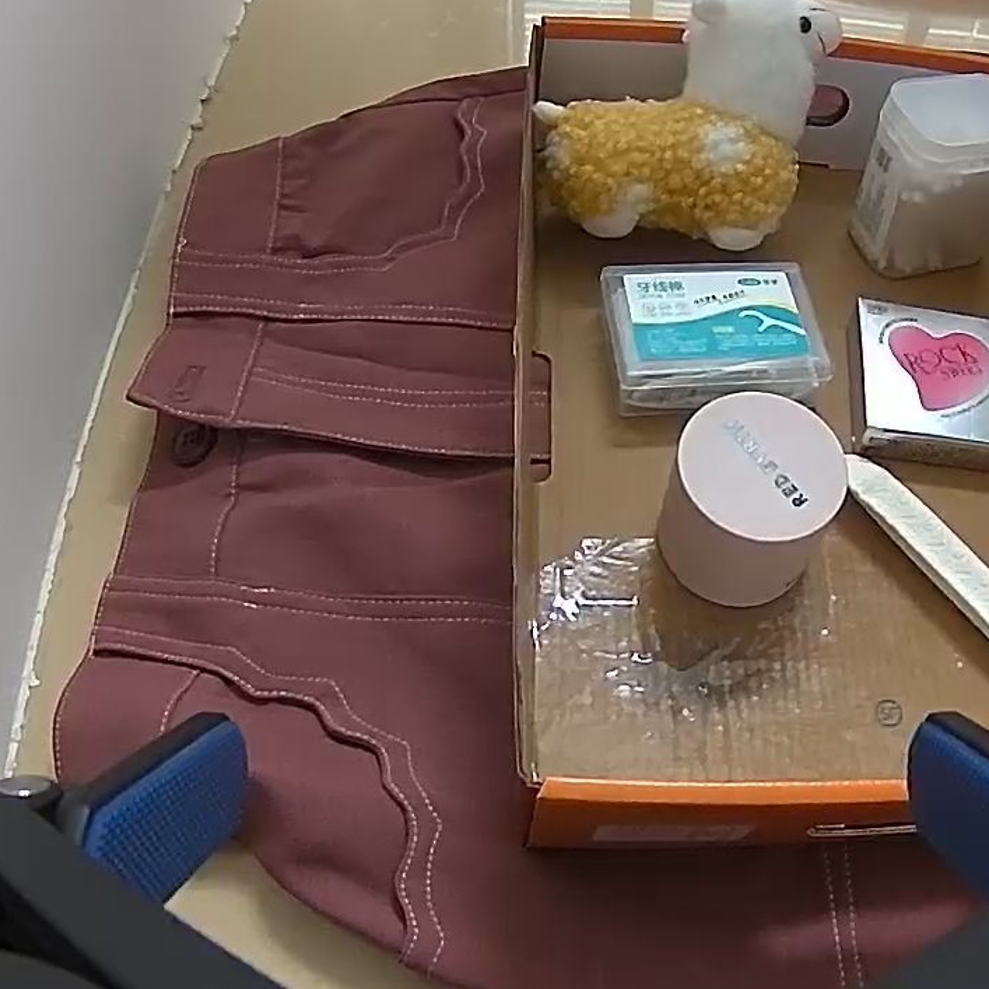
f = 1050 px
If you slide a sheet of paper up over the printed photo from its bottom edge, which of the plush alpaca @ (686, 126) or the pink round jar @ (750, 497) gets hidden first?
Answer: the pink round jar
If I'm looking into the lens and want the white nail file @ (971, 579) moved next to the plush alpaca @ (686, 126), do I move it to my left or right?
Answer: right
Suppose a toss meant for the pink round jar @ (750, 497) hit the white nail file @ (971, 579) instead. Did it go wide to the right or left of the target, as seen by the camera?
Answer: right
